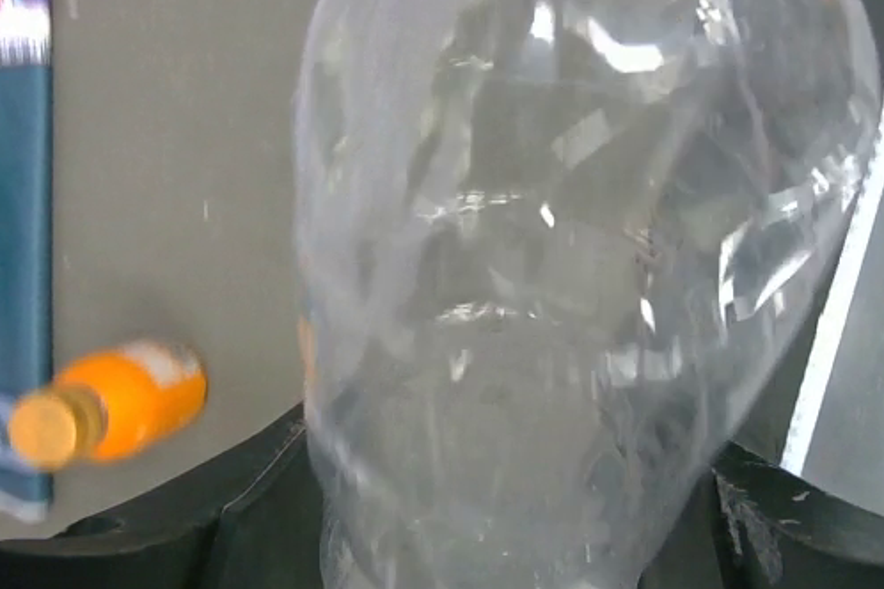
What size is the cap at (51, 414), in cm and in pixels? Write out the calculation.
Physical size ≈ 4.0 cm
Opposite edges: (39, 390), (74, 460)
Apparent size = √((74 − 39)² + (460 − 390)²) = 78 px
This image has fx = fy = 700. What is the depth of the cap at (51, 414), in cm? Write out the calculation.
Distance from the camera = focal length × physical size ÷ apparent size = 700 × 4.0 ÷ 78 = 35.9 cm
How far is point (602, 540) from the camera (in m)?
0.11
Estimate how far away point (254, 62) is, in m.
0.45
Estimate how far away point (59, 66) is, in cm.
45.8
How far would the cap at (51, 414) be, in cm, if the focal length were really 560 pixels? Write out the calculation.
Distance from the camera = focal length × physical size ÷ apparent size = 560 × 4.0 ÷ 78 = 28.7 cm
